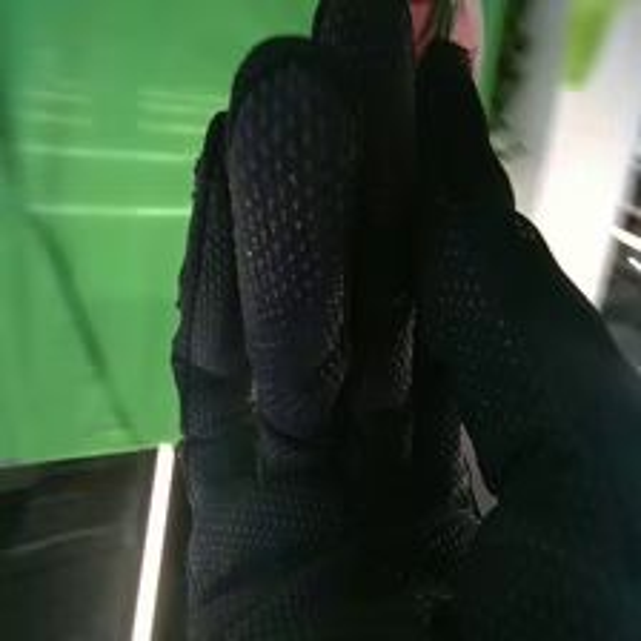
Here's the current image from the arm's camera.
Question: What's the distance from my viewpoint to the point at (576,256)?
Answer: The point at (576,256) lies at roughly 2.84 m from the camera.

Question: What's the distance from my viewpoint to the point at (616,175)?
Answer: The point at (616,175) lies at roughly 2.74 m from the camera.

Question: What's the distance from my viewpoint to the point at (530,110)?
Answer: The point at (530,110) lies at roughly 2.63 m from the camera.

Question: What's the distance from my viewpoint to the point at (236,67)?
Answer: The point at (236,67) lies at roughly 1.08 m from the camera.

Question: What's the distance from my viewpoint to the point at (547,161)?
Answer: The point at (547,161) lies at roughly 2.53 m from the camera.

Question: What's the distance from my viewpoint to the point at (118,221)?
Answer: The point at (118,221) lies at roughly 1.09 m from the camera.

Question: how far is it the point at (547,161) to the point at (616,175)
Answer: The actual distance between the point at (547,161) and the point at (616,175) is close to 0.77 m.

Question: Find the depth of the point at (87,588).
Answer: The camera's distance to the point at (87,588) comes out to 2.03 m.

